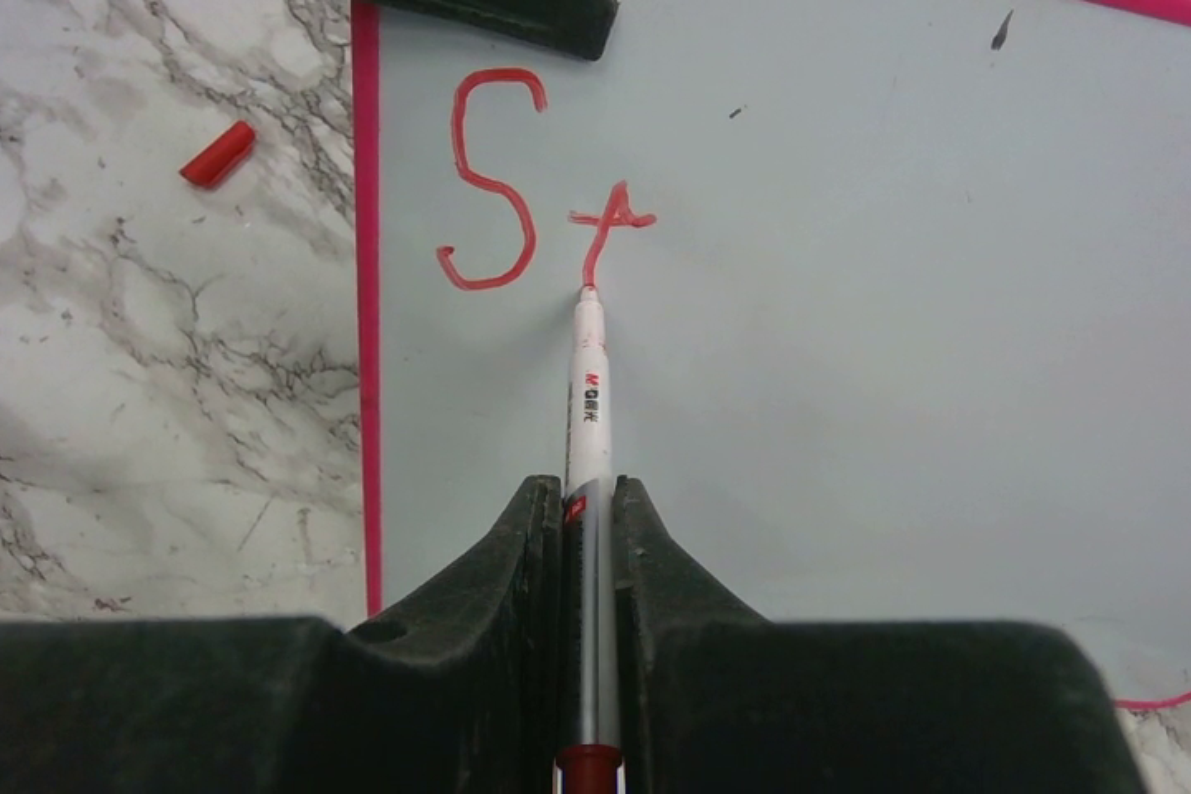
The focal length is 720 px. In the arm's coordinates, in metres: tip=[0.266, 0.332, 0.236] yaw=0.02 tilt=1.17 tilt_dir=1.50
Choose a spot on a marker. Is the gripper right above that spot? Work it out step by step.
Marker: pixel (589, 472)
Where the gripper would land: (521, 566)
Gap right in the picture: about -0.002 m
Gap up in the picture: about 0.002 m
Picture right, in the arm's axes = (cos(yaw), sin(yaw)) = (cos(0.02), sin(0.02)) = (1.000, 0.020)
Picture up, in the arm's axes = (-sin(yaw), cos(yaw)) = (-0.020, 1.000)
Move = gap right * picture right + gap up * picture up = -0.002 * (1.000, 0.020) + 0.002 * (-0.020, 1.000) = (-0.002, 0.002) m
New position = tip + move = (0.266, 0.332) + (-0.002, 0.002) = (0.264, 0.334) m
Distance to move = sqrt((-0.002)^2 + 0.002^2) = 0.003 m
Lined up (within 0.02 m)? 0.003 < 0.02, so yes
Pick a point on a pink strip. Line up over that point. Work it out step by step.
Pink strip: pixel (361, 235)
Where the gripper would land: (521, 566)
Gap right in the picture: about -0.057 m
Gap up in the picture: about 0.070 m
Picture right, in the arm's axes = (cos(yaw), sin(yaw)) = (cos(0.02), sin(0.02)) = (1.000, 0.020)
Picture up, in the arm's axes = (-sin(yaw), cos(yaw)) = (-0.020, 1.000)
Move = gap right * picture right + gap up * picture up = -0.057 * (1.000, 0.020) + 0.070 * (-0.020, 1.000) = (-0.058, 0.069) m
New position = tip + move = (0.266, 0.332) + (-0.058, 0.069) = (0.208, 0.401) m
Distance to move = sqrt((-0.058)^2 + 0.069^2) = 0.090 m
Lined up already (within 0.02 m)? 0.090 >= 0.02, so no
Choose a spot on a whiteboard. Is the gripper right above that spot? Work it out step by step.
Whiteboard: pixel (960, 290)
Where the gripper would land: (521, 566)
Gap right in the picture: about 0.109 m
Gap up in the picture: about 0.064 m
Picture right, in the arm's axes = (cos(yaw), sin(yaw)) = (cos(0.02), sin(0.02)) = (1.000, 0.020)
Picture up, in the arm's axes = (-sin(yaw), cos(yaw)) = (-0.020, 1.000)
Move = gap right * picture right + gap up * picture up = 0.109 * (1.000, 0.020) + 0.064 * (-0.020, 1.000) = (0.108, 0.066) m
New position = tip + move = (0.266, 0.332) + (0.108, 0.066) = (0.374, 0.398) m
Distance to move = sqrt(0.108^2 + 0.066^2) = 0.127 m
Lined up (within 0.02 m)? 0.127 >= 0.02, so no
